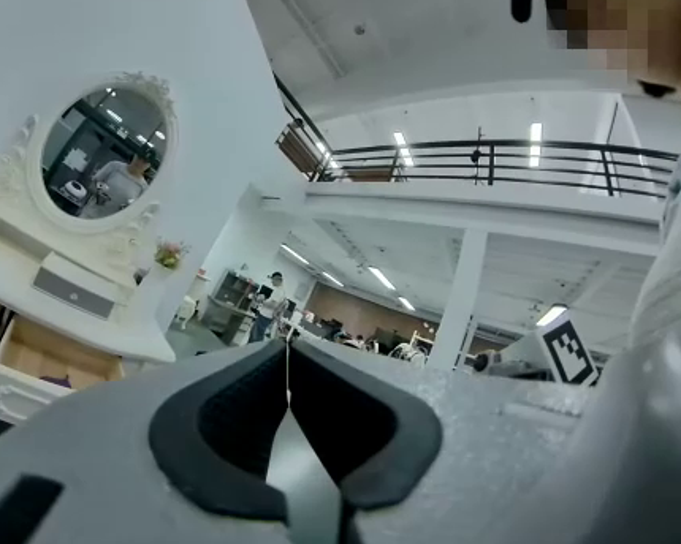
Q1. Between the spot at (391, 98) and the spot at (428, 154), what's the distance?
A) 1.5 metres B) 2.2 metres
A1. A)

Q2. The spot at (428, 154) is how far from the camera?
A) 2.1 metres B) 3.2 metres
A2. B)

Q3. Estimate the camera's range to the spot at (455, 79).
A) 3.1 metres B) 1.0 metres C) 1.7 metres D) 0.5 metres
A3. A)

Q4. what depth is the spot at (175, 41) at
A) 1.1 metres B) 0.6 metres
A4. B)

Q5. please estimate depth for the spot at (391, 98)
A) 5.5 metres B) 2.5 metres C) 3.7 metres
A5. C)

